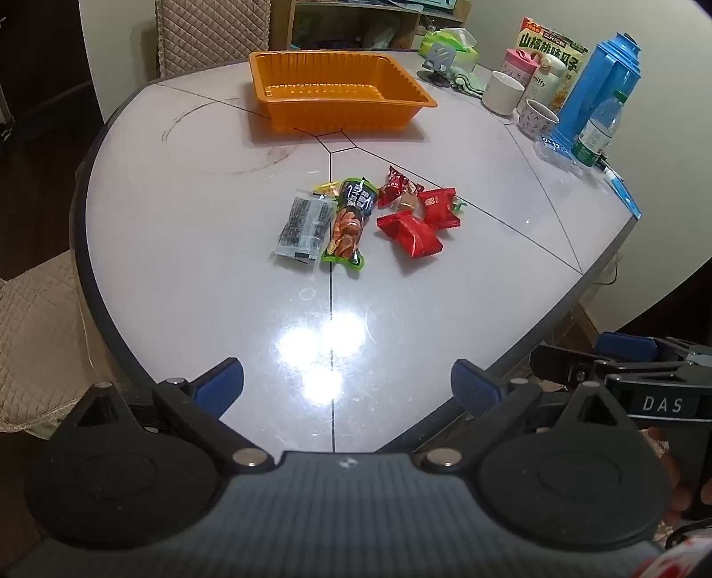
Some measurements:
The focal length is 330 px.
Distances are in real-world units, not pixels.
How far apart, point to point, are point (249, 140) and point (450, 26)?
145.9 centimetres
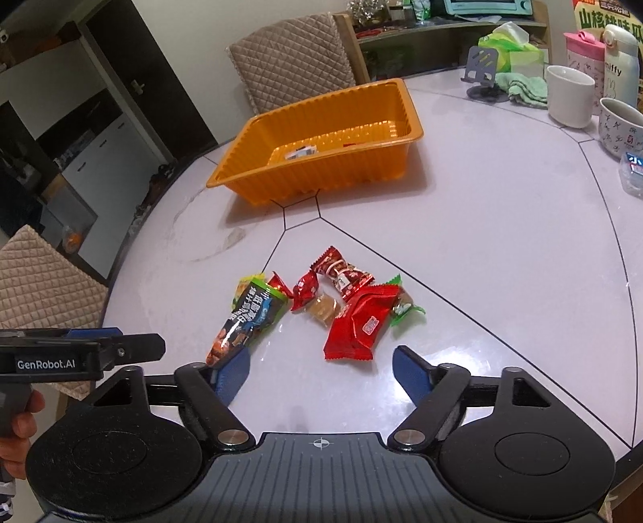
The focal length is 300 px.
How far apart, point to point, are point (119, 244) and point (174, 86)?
163.7 centimetres
